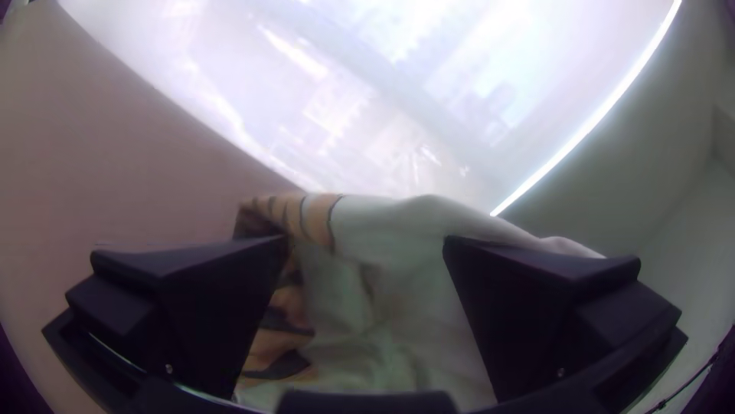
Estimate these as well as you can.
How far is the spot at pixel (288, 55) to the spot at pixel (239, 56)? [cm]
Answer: Straight line: 12.4 cm.
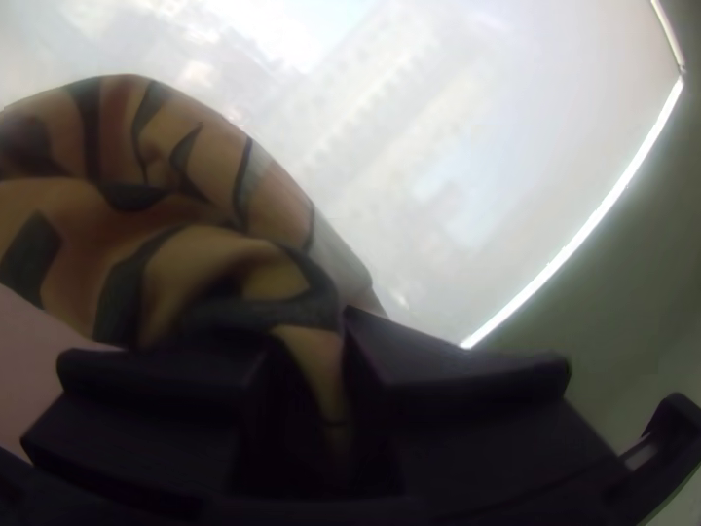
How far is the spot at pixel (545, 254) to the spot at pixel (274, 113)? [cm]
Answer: Straight line: 58.8 cm.
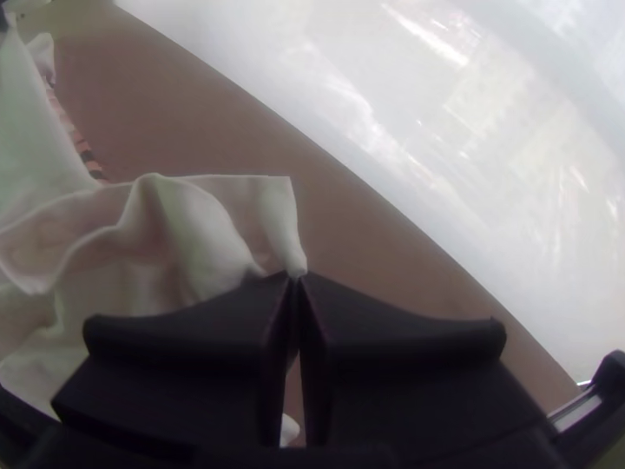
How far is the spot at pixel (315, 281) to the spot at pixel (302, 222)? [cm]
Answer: Straight line: 14.6 cm.
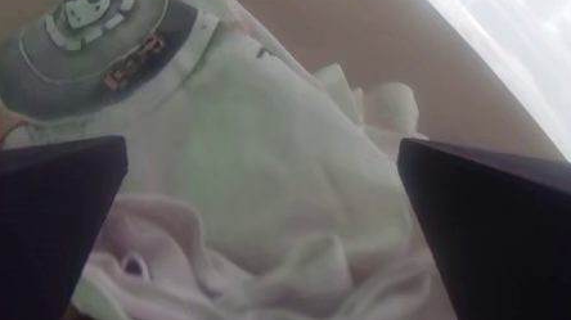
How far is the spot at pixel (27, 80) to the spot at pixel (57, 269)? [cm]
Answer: Straight line: 17.7 cm.
